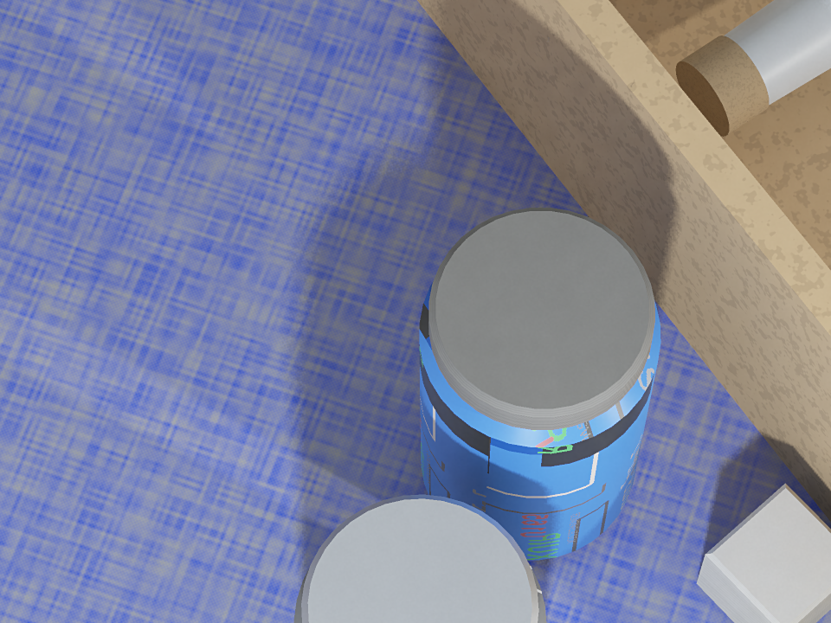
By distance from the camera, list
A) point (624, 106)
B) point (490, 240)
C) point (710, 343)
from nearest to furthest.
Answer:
point (490, 240)
point (624, 106)
point (710, 343)

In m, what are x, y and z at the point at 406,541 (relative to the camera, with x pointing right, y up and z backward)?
(-0.003, -0.068, -0.843)

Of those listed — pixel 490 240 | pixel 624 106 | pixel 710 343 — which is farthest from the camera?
pixel 710 343

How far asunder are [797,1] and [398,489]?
0.704 feet

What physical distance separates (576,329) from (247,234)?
0.199m

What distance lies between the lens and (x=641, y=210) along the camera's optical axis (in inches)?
37.40

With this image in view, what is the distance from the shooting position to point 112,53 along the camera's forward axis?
1.031 meters

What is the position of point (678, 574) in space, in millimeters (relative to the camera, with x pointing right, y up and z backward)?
(88, -88, -957)

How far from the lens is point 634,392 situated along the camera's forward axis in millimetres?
851

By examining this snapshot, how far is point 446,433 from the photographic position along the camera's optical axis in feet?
2.872

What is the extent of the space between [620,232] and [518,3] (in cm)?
9.4

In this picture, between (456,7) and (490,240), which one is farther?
(456,7)

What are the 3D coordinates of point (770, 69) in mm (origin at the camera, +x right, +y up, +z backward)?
(120, 82, -969)

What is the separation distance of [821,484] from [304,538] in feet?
0.570

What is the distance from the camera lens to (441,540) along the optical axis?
0.843 metres

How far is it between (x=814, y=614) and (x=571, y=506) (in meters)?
0.092

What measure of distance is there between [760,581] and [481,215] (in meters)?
0.173

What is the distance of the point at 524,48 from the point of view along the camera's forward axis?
961mm

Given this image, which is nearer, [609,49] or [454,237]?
[609,49]

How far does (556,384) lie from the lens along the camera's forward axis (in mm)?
833

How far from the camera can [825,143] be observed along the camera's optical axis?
1013 mm

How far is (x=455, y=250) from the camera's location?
849 millimetres
